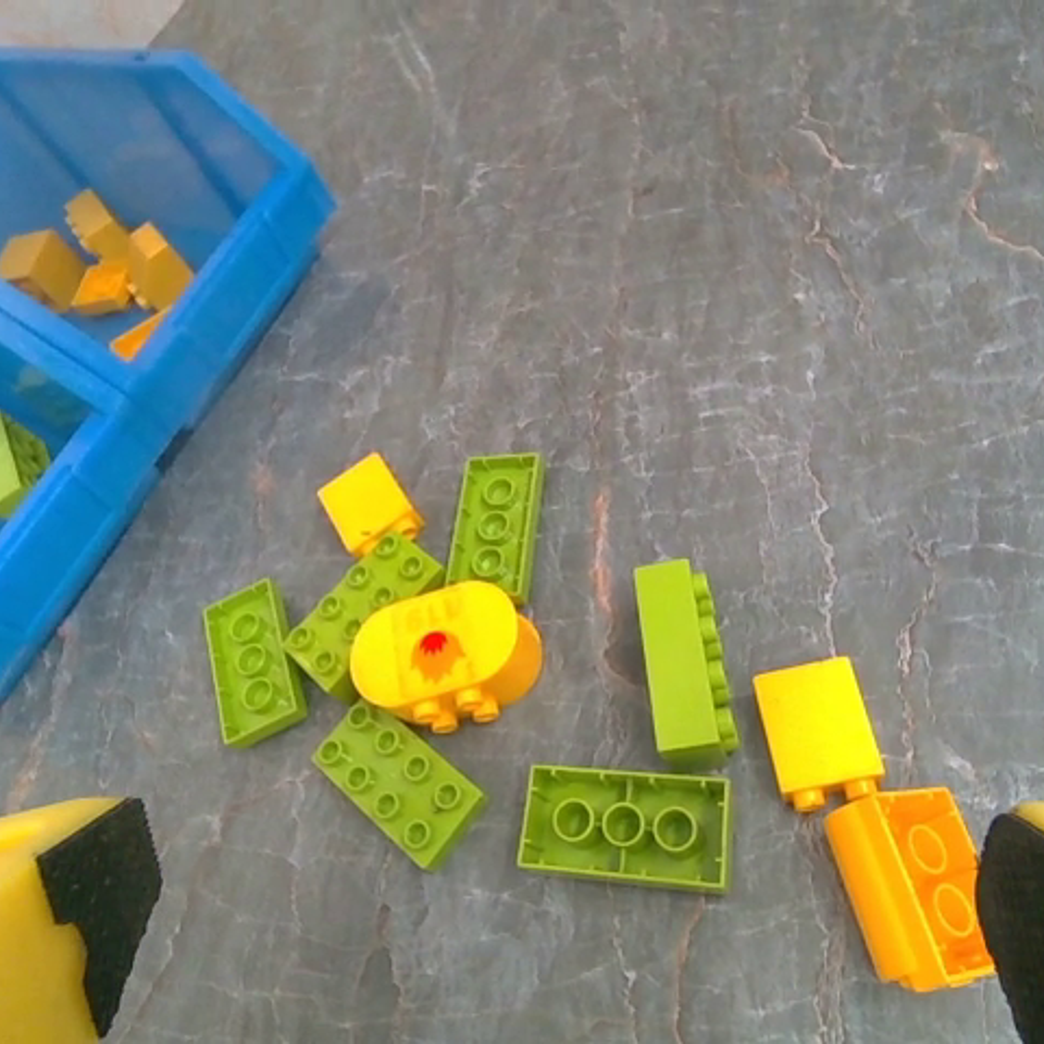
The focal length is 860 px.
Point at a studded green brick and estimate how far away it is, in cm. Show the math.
Location: (396, 570)
Opposite edges: (314, 677), (412, 544)
Size in pixels = sqrt((412 - 314)^2 + (677 - 544)^2) = 165 px
True size ≈ 6.3 cm
Distance from the camera = focal length * true size / size in pixels = 860 * 6.3 / 165 = 32.8 cm
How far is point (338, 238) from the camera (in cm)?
48.1
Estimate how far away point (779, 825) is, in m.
0.269
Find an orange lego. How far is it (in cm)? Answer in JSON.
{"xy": [903, 847], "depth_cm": 23.2}
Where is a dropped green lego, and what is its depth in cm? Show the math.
Location: (377, 760)
Opposite edges: (369, 816), (429, 747)
Size in pixels = sqrt((429 - 369)^2 + (816 - 747)^2) = 91 px
True size ≈ 3.0 cm
Distance from the camera = focal length * true size / size in pixels = 860 * 3.0 / 91 = 28.4 cm
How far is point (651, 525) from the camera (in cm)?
33.5
